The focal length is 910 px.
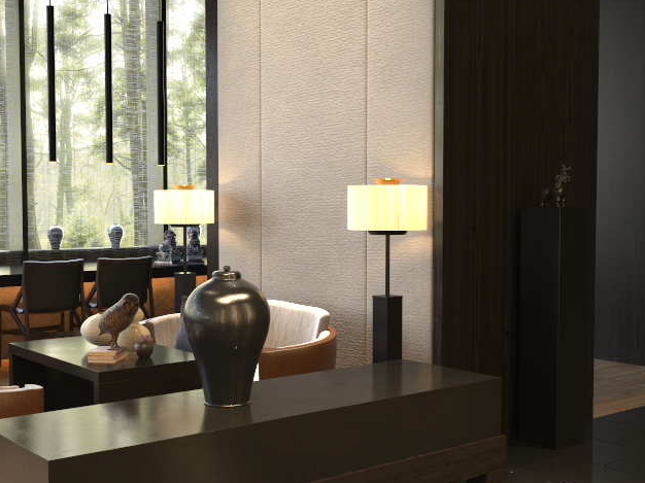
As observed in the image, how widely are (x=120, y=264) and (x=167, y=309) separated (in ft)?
4.25

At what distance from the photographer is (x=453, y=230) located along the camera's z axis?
14.6 ft

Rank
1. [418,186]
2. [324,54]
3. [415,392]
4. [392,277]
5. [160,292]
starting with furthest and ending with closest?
[160,292], [324,54], [392,277], [418,186], [415,392]

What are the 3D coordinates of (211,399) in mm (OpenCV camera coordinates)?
(-390, 555, 3197)

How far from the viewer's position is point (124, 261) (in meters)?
6.93

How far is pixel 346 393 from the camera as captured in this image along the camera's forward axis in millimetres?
3414

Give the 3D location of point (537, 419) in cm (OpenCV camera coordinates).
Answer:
(109, 91, 463)

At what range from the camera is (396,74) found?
15.2 feet

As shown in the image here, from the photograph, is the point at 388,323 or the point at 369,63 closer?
the point at 388,323

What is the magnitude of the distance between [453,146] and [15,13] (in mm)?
5580

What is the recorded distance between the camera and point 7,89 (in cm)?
868

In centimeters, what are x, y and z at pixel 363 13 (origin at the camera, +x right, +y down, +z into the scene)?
(21, -120, 483)

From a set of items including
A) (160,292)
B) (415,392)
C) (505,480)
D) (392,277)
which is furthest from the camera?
(160,292)

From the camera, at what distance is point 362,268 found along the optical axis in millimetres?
4884

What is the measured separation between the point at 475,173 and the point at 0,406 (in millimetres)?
2482

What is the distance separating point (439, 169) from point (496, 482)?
1.51 meters

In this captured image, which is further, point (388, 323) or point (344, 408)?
point (388, 323)

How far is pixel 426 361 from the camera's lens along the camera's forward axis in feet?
14.9

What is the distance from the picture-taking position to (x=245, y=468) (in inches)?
116

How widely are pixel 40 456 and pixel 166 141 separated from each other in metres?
7.12

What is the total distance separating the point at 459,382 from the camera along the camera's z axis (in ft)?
11.9

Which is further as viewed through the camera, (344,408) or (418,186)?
(418,186)

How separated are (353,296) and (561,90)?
1575 mm
